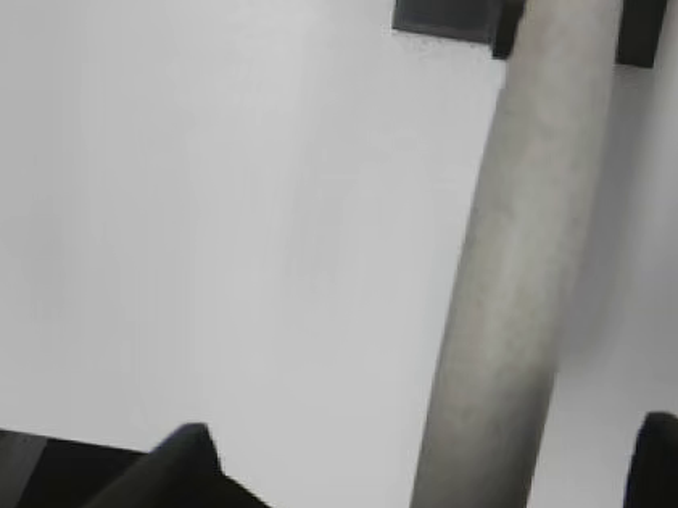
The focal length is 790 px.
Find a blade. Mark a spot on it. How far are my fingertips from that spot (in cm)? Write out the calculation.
Where the fingertips would meet: at (426, 483), depth: about 12.1 cm
Blade: at (504, 316), depth: about 11.4 cm
Forward = object depth - fingertip depth = 11.4 - 12.1 = -0.7 cm
Right of the fingertips: about 1.1 cm
Down from the fingertips: about -2.6 cm
Distance = sqrt(forward^2 + right^2 + down^2) = sqrt((-0.7)^2 + 1.1^2 + (-2.6)^2) = 2.9 cm
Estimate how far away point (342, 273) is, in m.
0.265
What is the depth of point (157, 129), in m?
0.251
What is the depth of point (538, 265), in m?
0.113
